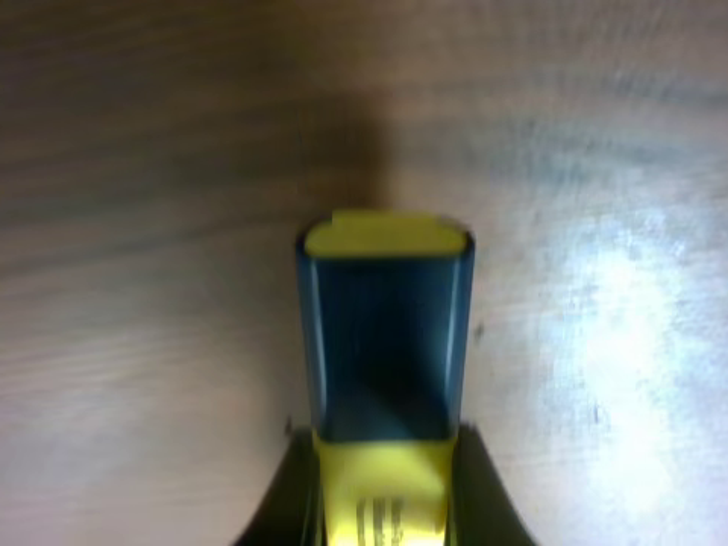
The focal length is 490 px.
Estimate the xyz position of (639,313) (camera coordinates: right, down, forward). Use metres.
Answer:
(0.055, 0.008, 0.095)

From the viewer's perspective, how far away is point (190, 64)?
76mm

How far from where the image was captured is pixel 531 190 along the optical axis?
83mm

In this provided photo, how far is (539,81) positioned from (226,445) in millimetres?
100

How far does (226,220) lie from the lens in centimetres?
8.8

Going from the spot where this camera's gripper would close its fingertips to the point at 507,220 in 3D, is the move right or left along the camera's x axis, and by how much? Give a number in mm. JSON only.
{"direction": "right", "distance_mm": 21}

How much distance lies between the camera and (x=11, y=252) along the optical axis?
93 millimetres

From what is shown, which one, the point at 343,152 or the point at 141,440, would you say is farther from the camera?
the point at 141,440

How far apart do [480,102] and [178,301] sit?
66mm

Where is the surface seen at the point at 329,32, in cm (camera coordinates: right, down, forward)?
(-0.5, -3.5, 7.3)

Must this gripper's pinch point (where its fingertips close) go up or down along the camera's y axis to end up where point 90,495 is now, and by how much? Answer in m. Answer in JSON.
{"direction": "down", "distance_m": 0.021}

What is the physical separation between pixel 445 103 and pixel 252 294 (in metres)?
0.050

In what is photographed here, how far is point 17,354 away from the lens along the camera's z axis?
104mm

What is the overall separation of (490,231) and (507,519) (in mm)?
47

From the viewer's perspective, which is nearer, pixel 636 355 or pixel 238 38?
pixel 238 38

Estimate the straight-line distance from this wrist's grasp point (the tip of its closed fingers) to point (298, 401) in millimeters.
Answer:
24

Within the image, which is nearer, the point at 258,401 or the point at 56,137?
the point at 56,137

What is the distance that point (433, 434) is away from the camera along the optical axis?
0.252ft

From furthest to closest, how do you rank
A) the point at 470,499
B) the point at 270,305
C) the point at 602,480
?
the point at 602,480 → the point at 270,305 → the point at 470,499

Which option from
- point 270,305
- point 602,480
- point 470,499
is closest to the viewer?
point 470,499

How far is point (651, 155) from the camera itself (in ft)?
0.260

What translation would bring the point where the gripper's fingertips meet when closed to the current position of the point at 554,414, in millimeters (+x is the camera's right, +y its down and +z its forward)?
(38, -3, 13)

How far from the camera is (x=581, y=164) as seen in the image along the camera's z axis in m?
0.081

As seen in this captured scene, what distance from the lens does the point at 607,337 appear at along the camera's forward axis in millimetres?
98

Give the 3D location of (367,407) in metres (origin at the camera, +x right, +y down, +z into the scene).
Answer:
(0.001, 0.021, 0.076)

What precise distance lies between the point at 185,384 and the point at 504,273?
70 mm
